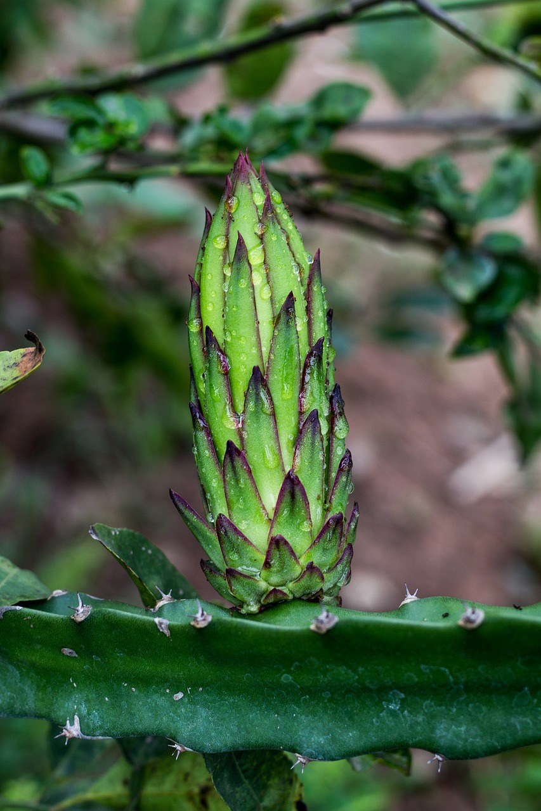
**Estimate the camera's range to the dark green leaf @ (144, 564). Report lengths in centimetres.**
28.0

